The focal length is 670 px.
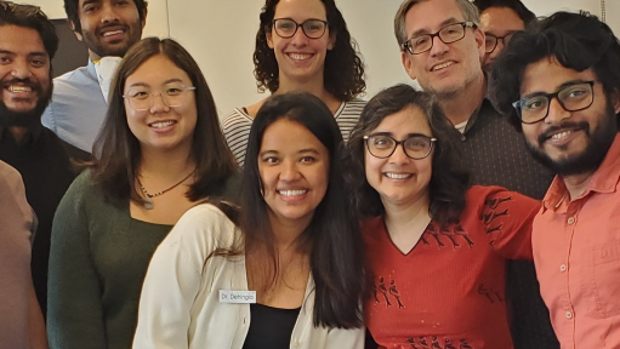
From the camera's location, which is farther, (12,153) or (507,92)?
(12,153)

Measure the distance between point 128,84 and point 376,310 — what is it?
3.29 ft

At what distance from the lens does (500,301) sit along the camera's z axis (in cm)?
184

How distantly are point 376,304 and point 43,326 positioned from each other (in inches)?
44.3

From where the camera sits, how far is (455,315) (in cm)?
176

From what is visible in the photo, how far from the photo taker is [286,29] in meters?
2.63

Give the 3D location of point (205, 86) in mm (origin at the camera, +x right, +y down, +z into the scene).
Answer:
(-329, -277, 2111)

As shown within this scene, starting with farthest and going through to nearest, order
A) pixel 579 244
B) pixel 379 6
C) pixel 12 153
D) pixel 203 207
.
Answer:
1. pixel 379 6
2. pixel 12 153
3. pixel 203 207
4. pixel 579 244

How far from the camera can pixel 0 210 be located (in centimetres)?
203

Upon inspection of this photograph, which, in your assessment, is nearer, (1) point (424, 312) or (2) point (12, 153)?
(1) point (424, 312)

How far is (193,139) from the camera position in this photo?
6.99ft

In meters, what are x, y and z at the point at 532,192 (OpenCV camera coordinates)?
(0.72, 0.06, 2.16)

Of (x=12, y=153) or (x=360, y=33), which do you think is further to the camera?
(x=360, y=33)

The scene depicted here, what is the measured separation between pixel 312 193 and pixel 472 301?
0.53m

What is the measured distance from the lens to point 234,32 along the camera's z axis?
15.8 feet

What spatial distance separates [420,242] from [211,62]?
330cm

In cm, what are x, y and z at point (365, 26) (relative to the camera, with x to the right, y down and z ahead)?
(40, -107, 485)

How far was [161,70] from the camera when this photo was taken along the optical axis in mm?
2031

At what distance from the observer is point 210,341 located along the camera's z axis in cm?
185

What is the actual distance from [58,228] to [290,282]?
2.30ft

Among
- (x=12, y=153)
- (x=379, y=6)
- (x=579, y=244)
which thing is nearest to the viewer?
(x=579, y=244)

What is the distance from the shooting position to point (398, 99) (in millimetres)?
1908

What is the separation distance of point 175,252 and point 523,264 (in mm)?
1103
